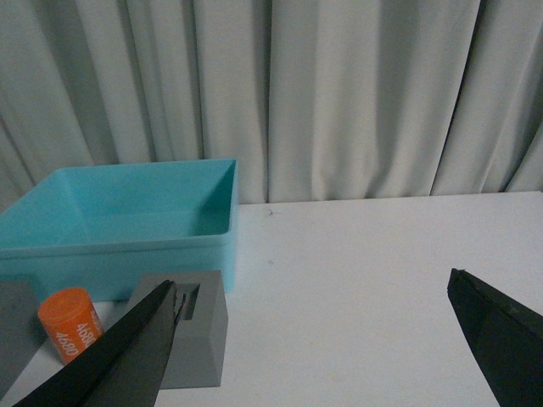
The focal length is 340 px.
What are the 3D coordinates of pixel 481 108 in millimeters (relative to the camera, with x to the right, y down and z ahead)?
(346, -163, 552)

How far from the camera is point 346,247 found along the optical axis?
0.540m

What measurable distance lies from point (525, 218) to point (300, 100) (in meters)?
0.447

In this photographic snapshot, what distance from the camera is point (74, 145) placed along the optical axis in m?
0.584

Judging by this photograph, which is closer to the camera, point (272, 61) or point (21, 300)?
point (21, 300)

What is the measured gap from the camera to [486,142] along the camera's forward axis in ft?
1.940

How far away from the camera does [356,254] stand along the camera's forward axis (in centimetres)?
52.3

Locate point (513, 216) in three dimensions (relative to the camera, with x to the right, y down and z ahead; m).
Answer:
(0.431, 0.016, 0.597)

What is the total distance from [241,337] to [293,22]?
0.430m

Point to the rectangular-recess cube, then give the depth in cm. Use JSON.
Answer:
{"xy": [191, 340], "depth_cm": 30.4}

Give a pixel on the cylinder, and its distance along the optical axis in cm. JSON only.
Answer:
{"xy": [70, 324], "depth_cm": 33.1}

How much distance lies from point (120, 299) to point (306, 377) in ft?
0.865

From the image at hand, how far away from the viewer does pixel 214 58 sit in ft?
1.668

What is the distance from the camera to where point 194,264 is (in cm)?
42.1

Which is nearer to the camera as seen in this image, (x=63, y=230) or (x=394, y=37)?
(x=394, y=37)

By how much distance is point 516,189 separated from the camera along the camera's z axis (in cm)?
66.7

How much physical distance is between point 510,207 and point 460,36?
1.091ft

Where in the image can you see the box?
(120, 220)

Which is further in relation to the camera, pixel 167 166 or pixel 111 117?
pixel 167 166

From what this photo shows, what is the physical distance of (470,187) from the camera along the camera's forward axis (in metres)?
0.657
